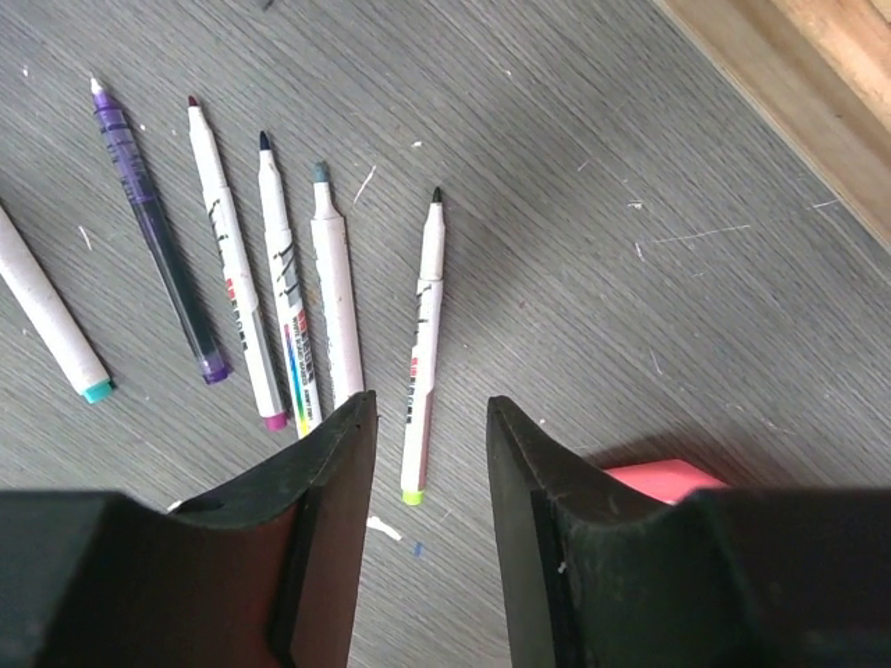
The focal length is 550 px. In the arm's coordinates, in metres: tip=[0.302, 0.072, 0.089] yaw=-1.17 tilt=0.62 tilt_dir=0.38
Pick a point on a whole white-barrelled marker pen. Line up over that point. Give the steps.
Whole white-barrelled marker pen: at (422, 376)
Where the gripper would land: (430, 340)
Offset right in the picture ~ -0.003 m
Offset up in the picture ~ -0.015 m
Picture right, in the arm's axes = (cos(yaw), sin(yaw)) = (cos(-1.17), sin(-1.17)) = (0.390, -0.921)
Picture up, in the arm's axes = (-sin(yaw), cos(yaw)) = (0.921, 0.390)
Move = offset right * picture right + offset up * picture up = -0.003 * (0.390, -0.921) + (-0.015) * (0.921, 0.390) = (-0.015, -0.003) m
Target = tip + move = (0.302, 0.072) + (-0.015, -0.003) = (0.287, 0.069) m
Distance to move = sqrt((-0.015)**2 + (-0.003)**2) = 0.015 m
Lined up already (within 0.02 m)? 0.015 < 0.02, so yes
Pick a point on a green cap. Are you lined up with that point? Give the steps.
Green cap: at (412, 497)
Where the gripper would land: (430, 340)
Offset right in the picture ~ -0.008 m
Offset up in the picture ~ -0.070 m
Picture right, in the arm's axes = (cos(yaw), sin(yaw)) = (cos(-1.17), sin(-1.17)) = (0.390, -0.921)
Picture up, in the arm's axes = (-sin(yaw), cos(yaw)) = (0.921, 0.390)
Move = offset right * picture right + offset up * picture up = -0.008 * (0.390, -0.921) + (-0.070) * (0.921, 0.390) = (-0.068, -0.020) m
Target = tip + move = (0.302, 0.072) + (-0.068, -0.020) = (0.234, 0.052) m
Distance to move = sqrt((-0.068)**2 + (-0.020)**2) = 0.071 m
Lined up (within 0.02 m)? 0.071 >= 0.02, so no
